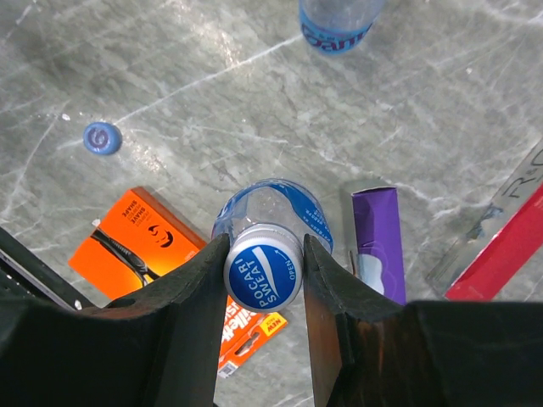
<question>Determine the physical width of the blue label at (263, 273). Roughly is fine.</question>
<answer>25 millimetres.</answer>
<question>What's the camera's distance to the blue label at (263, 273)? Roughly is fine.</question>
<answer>126 millimetres.</answer>
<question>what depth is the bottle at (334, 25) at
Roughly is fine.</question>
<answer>237 millimetres.</answer>
